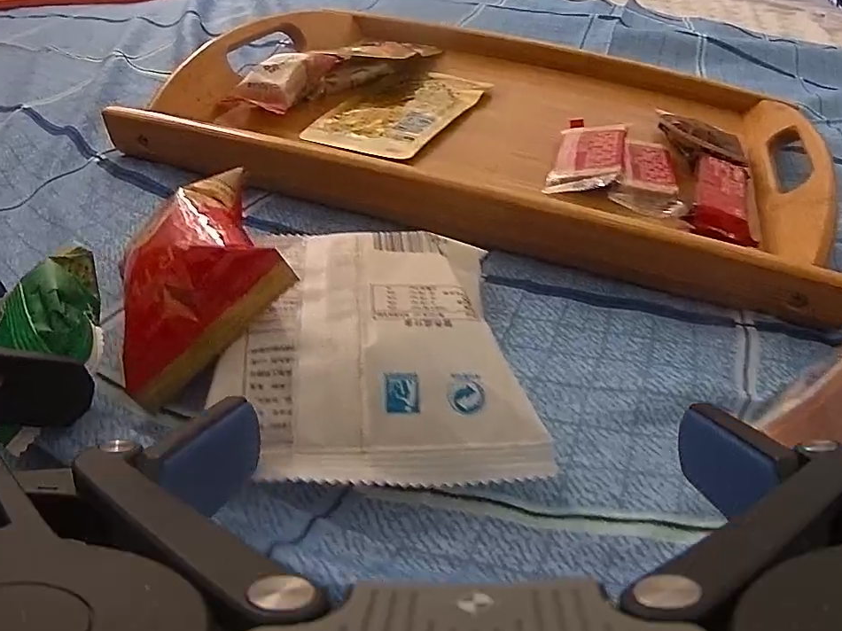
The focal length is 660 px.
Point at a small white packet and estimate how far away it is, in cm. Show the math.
Location: (378, 373)
Edge pixels: (219, 362), (504, 357)
Span in pixels = sqrt((504 - 219)**2 + (362 - 357)**2) = 285 px
True span ~ 7.8 cm
Depth = focal length * true span / span in pixels = 660 * 7.8 / 285 = 18.1 cm
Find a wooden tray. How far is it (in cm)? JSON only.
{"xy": [448, 201], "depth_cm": 26.7}
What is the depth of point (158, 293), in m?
0.175
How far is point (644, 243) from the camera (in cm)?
24.9
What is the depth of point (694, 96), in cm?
44.6
